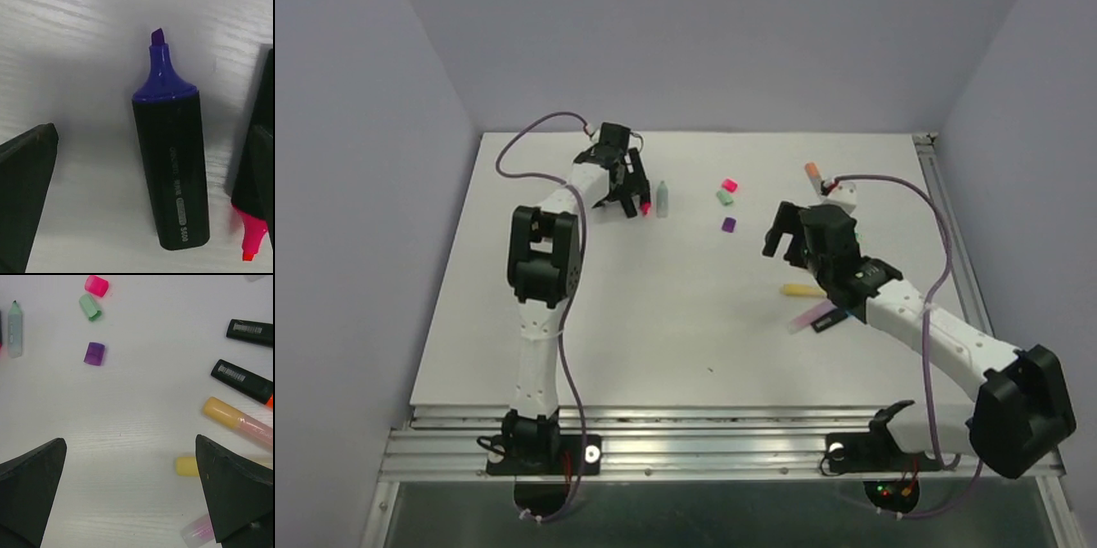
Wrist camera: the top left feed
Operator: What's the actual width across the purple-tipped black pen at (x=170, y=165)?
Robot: The purple-tipped black pen at (x=170, y=165) measures 2.6 cm across.
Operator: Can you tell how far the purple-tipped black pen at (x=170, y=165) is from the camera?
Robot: Measured from the camera, the purple-tipped black pen at (x=170, y=165) is 14.6 cm away.
